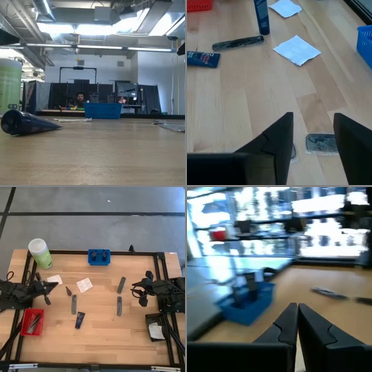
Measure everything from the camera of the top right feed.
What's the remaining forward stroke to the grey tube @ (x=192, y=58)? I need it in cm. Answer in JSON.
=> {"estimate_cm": 26.5}
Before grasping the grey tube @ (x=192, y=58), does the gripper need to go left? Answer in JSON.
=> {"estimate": true}
